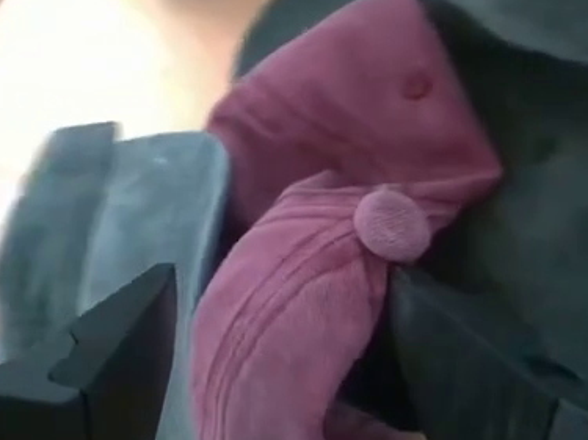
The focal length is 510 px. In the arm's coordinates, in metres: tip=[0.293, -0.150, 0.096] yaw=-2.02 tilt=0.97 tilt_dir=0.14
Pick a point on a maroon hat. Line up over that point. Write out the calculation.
Maroon hat: pixel (311, 246)
Where the gripper would land: (280, 299)
Gap right in the image ≈ 0.005 m
Gap up in the image ≈ 0.012 m
Image right, in the arm's axes = (cos(yaw), sin(yaw)) = (cos(-2.02), sin(-2.02)) = (-0.434, -0.901)
Image up, in the arm's axes = (-sin(yaw), cos(yaw)) = (0.901, -0.434)
Move = gap right · image right + gap up · image up = 0.005 · (-0.434, -0.901) + 0.012 · (0.901, -0.434) = (0.009, -0.010) m
Target = tip + move = (0.293, -0.150) + (0.009, -0.010) = (0.302, -0.160) m
Distance to move = √(0.009² + (-0.010)²) = 0.013 m
Already lined up (within 0.02 m)? 0.013 < 0.02, so yes
